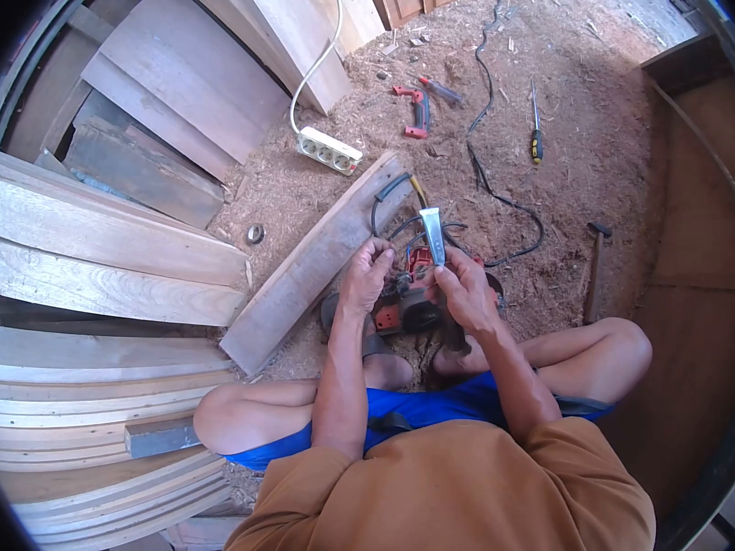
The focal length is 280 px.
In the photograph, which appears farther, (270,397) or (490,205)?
(490,205)

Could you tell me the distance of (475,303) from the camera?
35.0 cm

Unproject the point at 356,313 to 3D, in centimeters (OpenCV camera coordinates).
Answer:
(-1.7, 5.9, 43.9)

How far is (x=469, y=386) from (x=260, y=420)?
0.382 meters

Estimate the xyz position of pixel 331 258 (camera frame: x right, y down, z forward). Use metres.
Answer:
(-0.073, -0.034, 0.568)

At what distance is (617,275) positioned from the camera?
55.7 cm

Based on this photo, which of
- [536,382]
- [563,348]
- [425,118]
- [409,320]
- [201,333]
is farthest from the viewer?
[201,333]

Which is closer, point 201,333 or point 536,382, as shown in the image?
point 536,382

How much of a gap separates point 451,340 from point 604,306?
1.804ft

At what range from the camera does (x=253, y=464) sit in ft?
1.171

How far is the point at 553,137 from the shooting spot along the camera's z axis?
24.49 inches

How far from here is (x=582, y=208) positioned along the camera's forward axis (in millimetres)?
601

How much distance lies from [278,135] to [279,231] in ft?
0.892

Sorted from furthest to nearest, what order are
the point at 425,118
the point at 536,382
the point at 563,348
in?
the point at 425,118 → the point at 563,348 → the point at 536,382

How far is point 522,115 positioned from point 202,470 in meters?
1.405

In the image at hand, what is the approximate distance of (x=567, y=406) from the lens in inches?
13.17

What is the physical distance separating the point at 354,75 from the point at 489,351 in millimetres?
742

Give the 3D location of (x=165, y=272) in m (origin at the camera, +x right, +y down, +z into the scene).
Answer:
(-0.396, -0.007, 0.450)

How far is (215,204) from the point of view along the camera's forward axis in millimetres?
671

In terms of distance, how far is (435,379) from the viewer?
630 millimetres

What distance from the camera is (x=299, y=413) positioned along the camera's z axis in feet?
1.355

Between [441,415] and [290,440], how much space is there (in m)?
0.247
